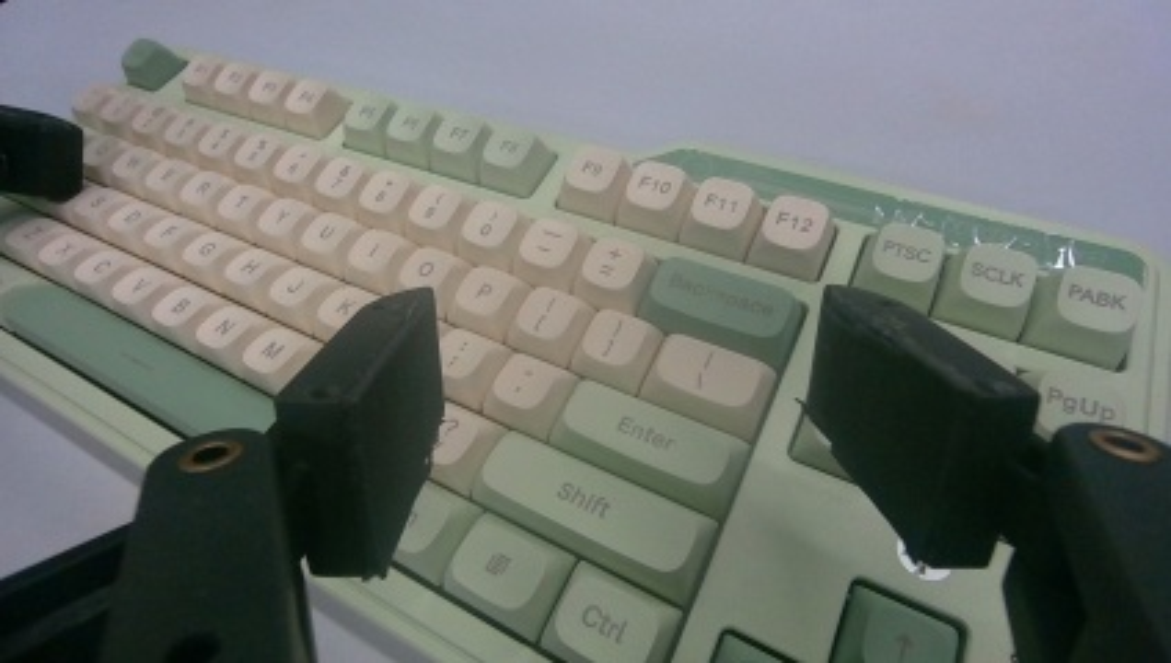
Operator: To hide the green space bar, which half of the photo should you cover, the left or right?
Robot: Left.
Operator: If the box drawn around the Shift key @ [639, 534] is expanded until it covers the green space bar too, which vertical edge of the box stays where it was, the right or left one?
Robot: Right.
